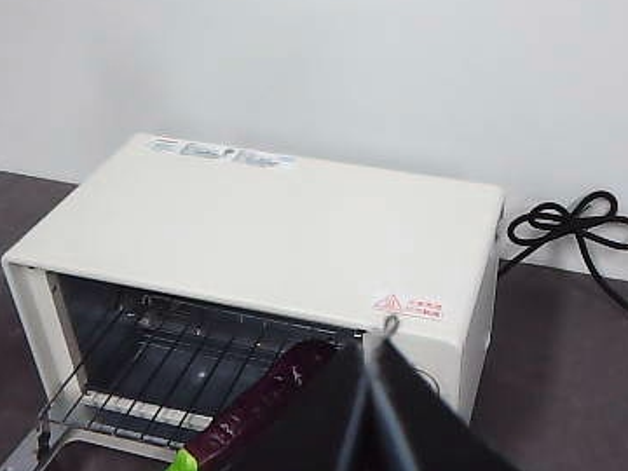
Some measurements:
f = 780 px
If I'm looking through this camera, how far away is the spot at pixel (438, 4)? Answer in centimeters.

78.6 cm.

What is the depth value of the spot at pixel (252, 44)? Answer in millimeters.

883 mm.

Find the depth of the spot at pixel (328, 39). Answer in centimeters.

84.9 cm.

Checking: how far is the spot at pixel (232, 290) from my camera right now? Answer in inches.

22.6 in.

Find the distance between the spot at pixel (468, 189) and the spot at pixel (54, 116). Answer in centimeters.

60.5 cm.

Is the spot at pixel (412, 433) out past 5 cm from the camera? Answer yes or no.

Yes.

